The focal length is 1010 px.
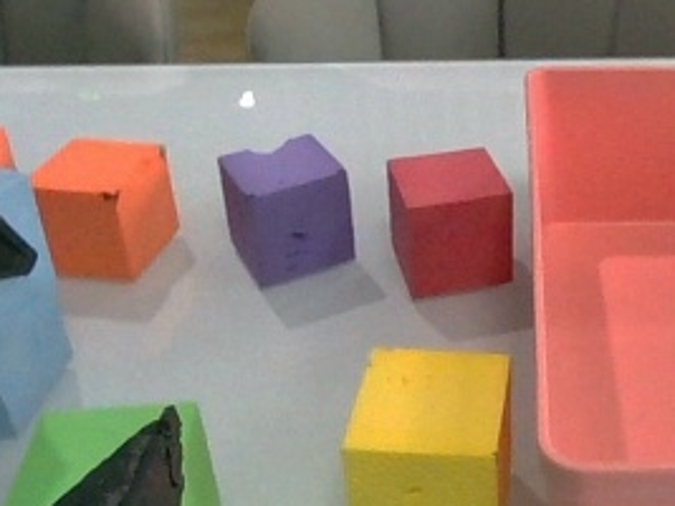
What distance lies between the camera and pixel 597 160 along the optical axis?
0.601 metres

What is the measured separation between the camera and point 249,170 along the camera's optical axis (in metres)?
0.585

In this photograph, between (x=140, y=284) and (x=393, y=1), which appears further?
(x=393, y=1)

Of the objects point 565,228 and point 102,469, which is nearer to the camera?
point 102,469

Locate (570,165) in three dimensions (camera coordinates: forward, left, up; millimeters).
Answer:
(605, -143, 54)

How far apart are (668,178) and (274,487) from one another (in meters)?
0.306

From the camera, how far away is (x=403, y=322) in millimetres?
559

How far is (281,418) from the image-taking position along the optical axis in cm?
50.3

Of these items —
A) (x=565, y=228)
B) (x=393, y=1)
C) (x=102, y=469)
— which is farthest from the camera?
(x=393, y=1)

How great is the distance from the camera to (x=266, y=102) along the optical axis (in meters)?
0.822

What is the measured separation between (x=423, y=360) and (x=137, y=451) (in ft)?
1.096

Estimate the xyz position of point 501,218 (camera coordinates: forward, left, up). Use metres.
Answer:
(0.553, -0.092, 0.019)

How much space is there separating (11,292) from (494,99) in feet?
1.420

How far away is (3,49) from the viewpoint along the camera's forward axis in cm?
115.6

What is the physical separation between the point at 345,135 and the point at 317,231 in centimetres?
18.7

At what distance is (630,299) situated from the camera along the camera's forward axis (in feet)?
1.808

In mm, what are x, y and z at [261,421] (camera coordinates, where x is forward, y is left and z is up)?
(503, 35, -81)

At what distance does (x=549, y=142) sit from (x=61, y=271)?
300mm

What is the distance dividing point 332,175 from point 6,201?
0.591ft

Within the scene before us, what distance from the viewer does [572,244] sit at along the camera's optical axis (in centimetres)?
60.3

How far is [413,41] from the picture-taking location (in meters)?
1.065

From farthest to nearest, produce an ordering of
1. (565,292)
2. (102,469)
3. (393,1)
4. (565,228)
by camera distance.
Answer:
1. (393,1)
2. (565,228)
3. (565,292)
4. (102,469)

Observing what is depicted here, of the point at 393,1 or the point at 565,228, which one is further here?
the point at 393,1
